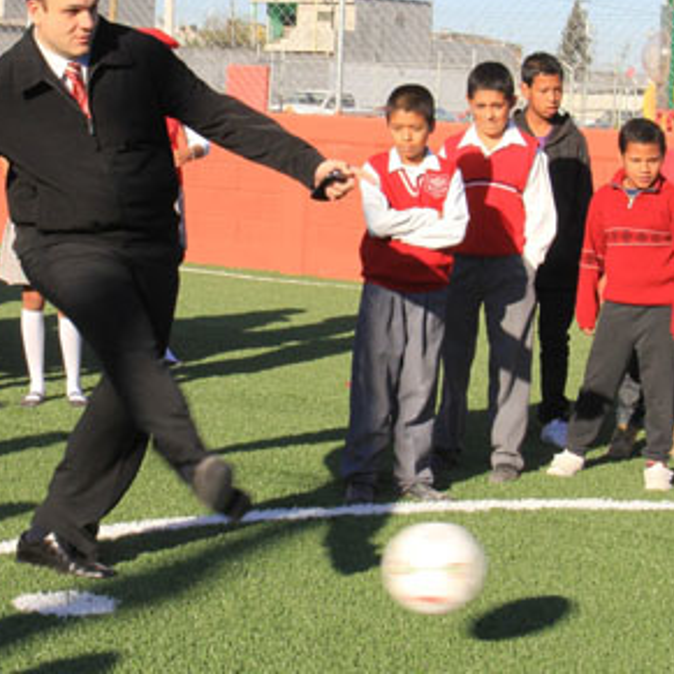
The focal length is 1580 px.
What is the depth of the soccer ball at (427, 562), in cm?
453.1
